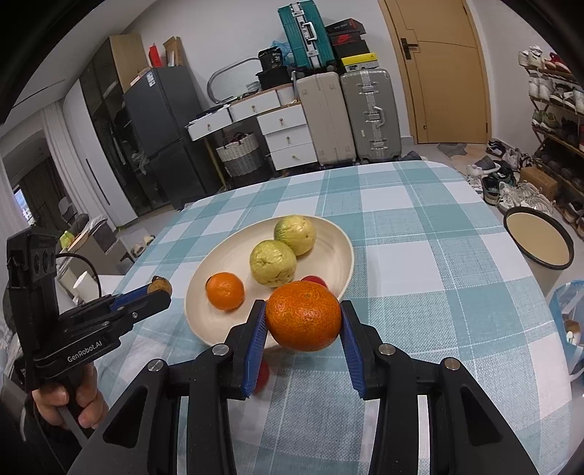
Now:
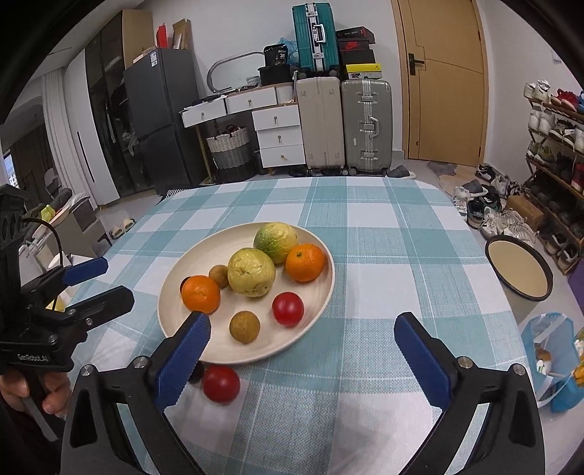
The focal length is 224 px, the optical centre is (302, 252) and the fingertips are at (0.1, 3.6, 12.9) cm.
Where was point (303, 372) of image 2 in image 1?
[331, 355]
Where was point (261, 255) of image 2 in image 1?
[281, 245]
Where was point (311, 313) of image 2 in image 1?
[334, 295]
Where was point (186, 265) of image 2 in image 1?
[209, 266]
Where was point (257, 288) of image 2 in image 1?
[280, 276]
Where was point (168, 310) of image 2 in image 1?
[195, 309]
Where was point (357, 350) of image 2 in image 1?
[383, 327]
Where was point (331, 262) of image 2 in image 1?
[350, 246]
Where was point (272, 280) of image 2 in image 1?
[294, 267]
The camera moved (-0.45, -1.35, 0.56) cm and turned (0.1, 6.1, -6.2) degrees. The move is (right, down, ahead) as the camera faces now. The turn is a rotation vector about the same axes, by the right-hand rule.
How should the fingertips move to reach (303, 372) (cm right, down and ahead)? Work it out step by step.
Match in image 1: (331, 355)
Lens distortion: too large to triangulate
Depth by eye ≈ 16.6 cm
Right of the camera ≈ 0.1 cm
Down from the camera ≈ 9.9 cm
From the fingertips = (right, down, depth) - fingertips = (0.1, 9.9, 16.6) - (0.1, 3.6, 12.9) = (0.0, 6.3, 3.7) cm
Is that point where the fingertips would close? no
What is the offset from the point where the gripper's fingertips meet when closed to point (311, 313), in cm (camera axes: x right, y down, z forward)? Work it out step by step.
Match in image 1: (334, 295)
Lens distortion: small
Corrected for the turn = (334, 295) rotated by (-0.1, -6.1, 6.2) degrees = (305, 297)
Disparity in y = 297 - 313 = -16 px
Pixels from centre = 297 - 252 = 45 px
Depth = (focal length · move down - pixels from centre · move ahead) / disparity = (224 · (-1.35) - 45 · 0.56) / (-16) = (-302.4 - 25.2) / (-16) = -327.6 / (-16) = 20.5 cm
Right of the camera = (x - centre x) · depth / focal length = (311 - 302) · 20.5 / 224 = 0.8 cm
Down from the camera = (y - centre y) · depth / focal length = (313 - 252) · 20.5 / 224 = 5.6 cm
From the fingertips = (right, down, depth) - fingertips = (0.8, 5.6, 20.5) - (0.1, 3.6, 12.9) = (0.7, 2.0, 7.6) cm
Is that point where the fingertips would close? no
